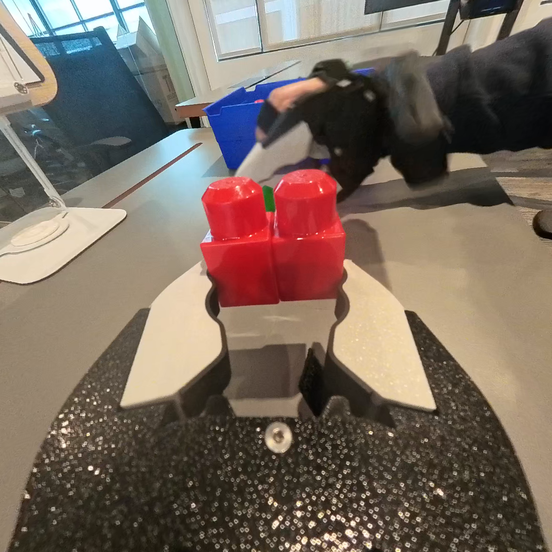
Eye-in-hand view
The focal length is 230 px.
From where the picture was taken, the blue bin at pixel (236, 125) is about 390 mm away.
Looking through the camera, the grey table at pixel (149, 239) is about 319 mm away.
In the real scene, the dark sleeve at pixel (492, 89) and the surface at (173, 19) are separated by 4554 mm, point to point.
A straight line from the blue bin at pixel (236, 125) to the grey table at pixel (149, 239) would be 240 mm long.
